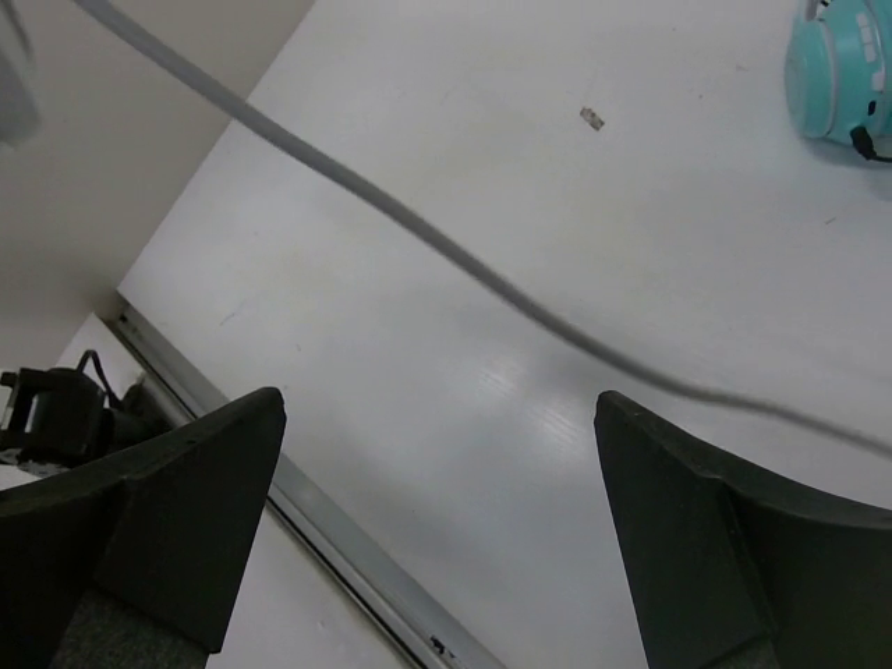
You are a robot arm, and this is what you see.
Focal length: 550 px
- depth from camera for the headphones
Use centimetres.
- 30.7 cm
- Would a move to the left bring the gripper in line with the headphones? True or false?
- false
